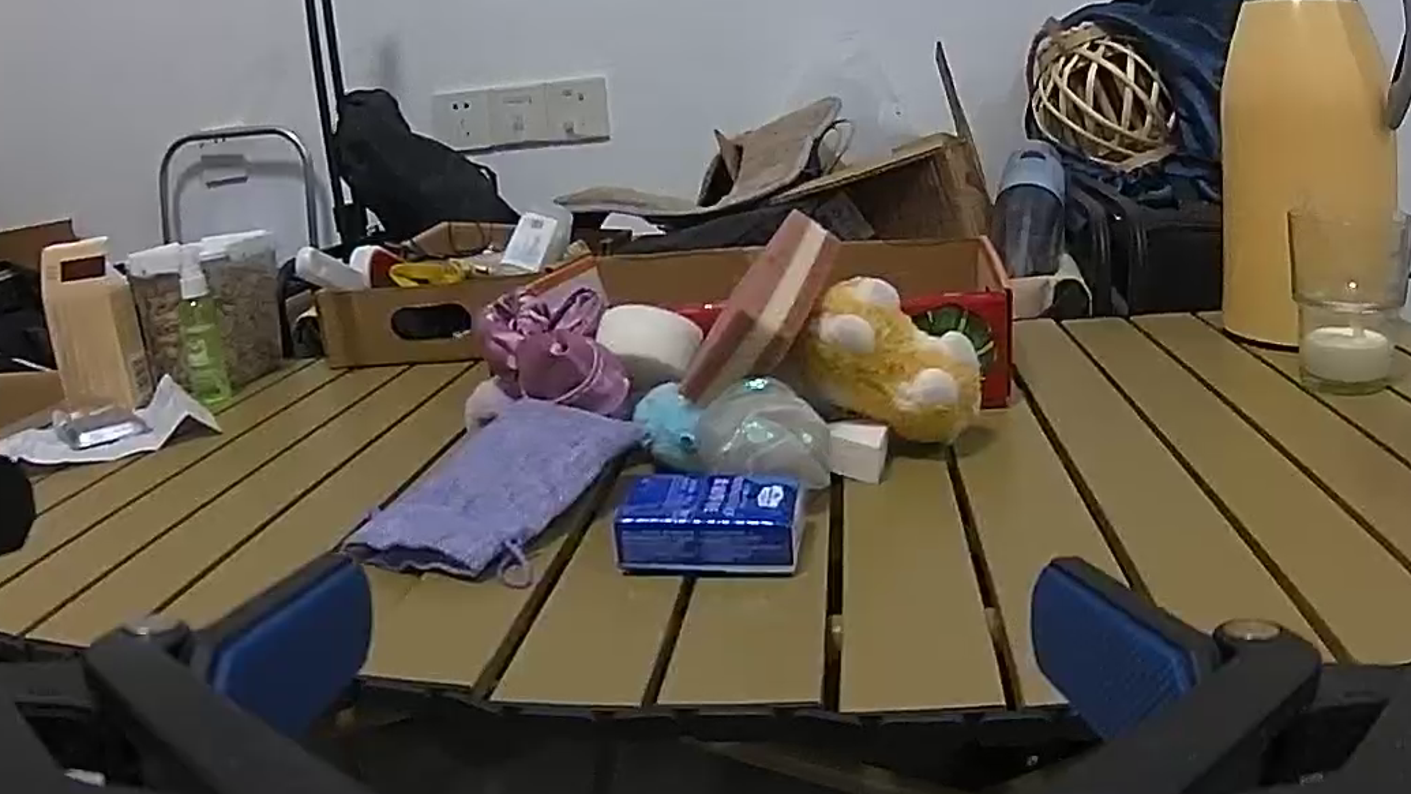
> If the robot finishes with the yellow plush toy and moves on to the yellow thermos, is its sideways motion in the image to the right or left?
right
> In the picture, if the pink satin scrunchie slid a little to the left, would the sideways gap between the pink satin scrunchie and the yellow thermos widen?
yes
> Which of the spray bottle near (202, 332) or the blue tissue pack has the larger y coordinate if y increases upward in the image?
the spray bottle
> Which wording, closer to or farther from, turns 'the blue tissue pack is ___ the lens than the yellow thermos' into a correct statement?
closer to
> If paint floods the photo upward from the bottom, does the yellow thermos stay clear of it longer than the candle?
yes
> Claim one: the pink satin scrunchie sits left of the candle. Claim two: the pink satin scrunchie sits right of the candle. Which claim is false, the second claim or the first claim?
the second claim
